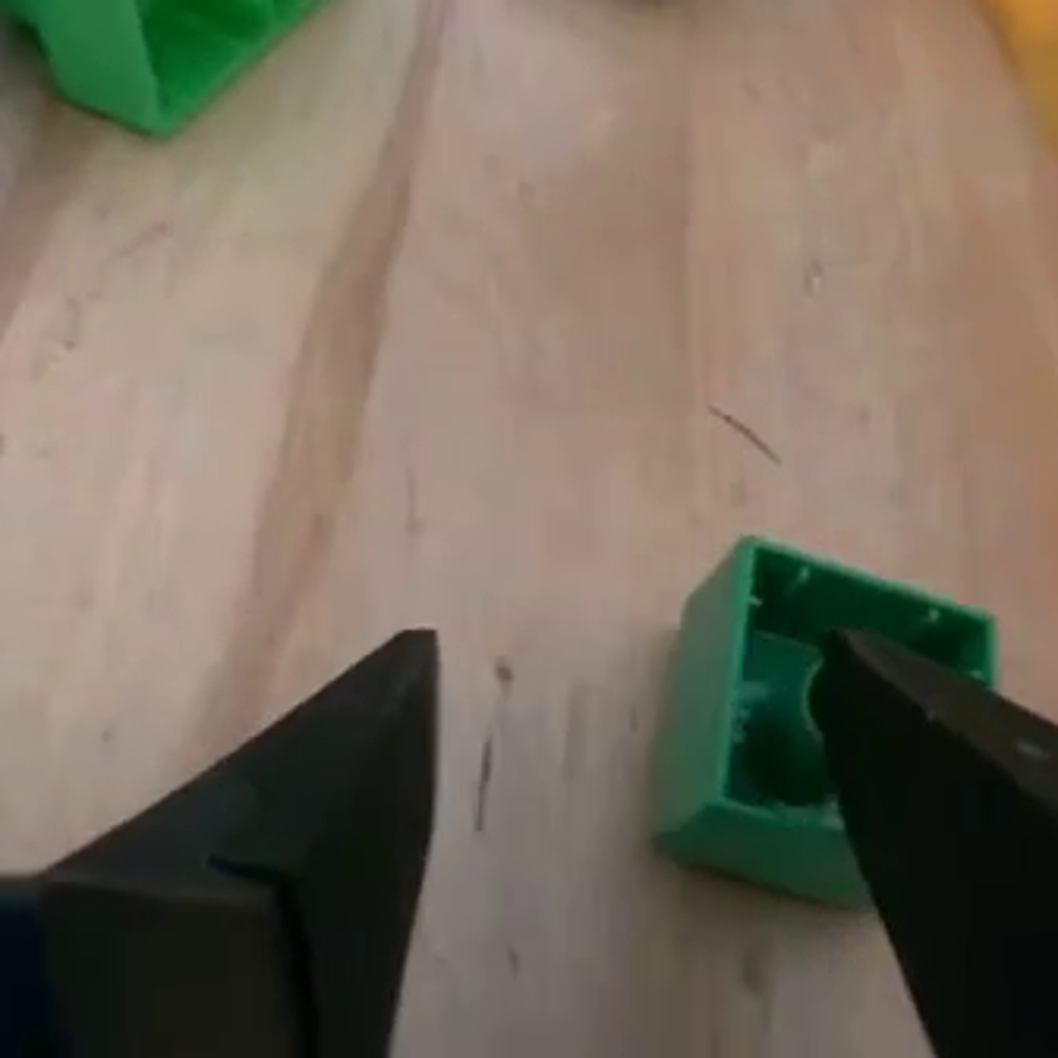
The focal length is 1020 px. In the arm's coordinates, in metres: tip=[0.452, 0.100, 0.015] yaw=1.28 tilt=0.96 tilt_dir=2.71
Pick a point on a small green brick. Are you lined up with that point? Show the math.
Small green brick: pixel (820, 710)
Going straight down, the gripper lands at: (596, 723)
Gap right in the picture ~ 0.017 m
Gap up in the picture ~ -0.005 m
Picture right, in the arm's axes = (cos(yaw), sin(yaw)) = (cos(1.28), sin(1.28)) = (0.287, 0.958)
Picture up, in the arm's axes = (-sin(yaw), cos(yaw)) = (-0.958, 0.287)
Move = gap right * picture right + gap up * picture up = 0.017 * (0.287, 0.958) + (-0.005) * (-0.958, 0.287) = (0.010, 0.015) m
Goal = tip + move = (0.452, 0.100) + (0.010, 0.015) = (0.462, 0.115) m
Distance to move = sqrt(0.010**2 + 0.015**2) = 0.018 m
Lined up (within 0.02 m)? 0.018 < 0.02, so yes
